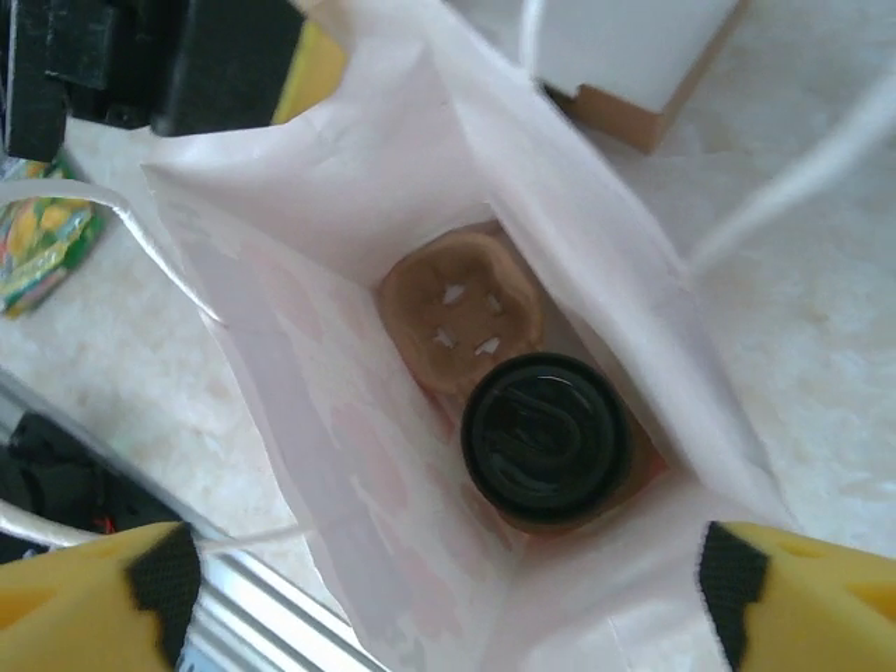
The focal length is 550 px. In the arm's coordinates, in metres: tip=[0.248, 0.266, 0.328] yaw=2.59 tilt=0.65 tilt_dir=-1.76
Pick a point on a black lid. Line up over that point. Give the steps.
Black lid: at (546, 427)
Where the gripper would land: (546, 469)
Offset right in the image: about 0.001 m
Offset up in the image: about 0.021 m
Image right, in the arm's axes = (cos(yaw), sin(yaw)) = (cos(2.59), sin(2.59)) = (-0.852, 0.524)
Image up, in the arm's axes = (-sin(yaw), cos(yaw)) = (-0.524, -0.852)
Move = offset right * image right + offset up * image up = 0.001 * (-0.852, 0.524) + 0.021 * (-0.524, -0.852) = (-0.012, -0.017) m
Target = tip + move = (0.248, 0.266) + (-0.012, -0.017) = (0.236, 0.249) m
Length of the move = sqrt((-0.012)^2 + (-0.017)^2) = 0.021 m
Lined up before the move (within 0.02 m)? 0.021 >= 0.02, so no
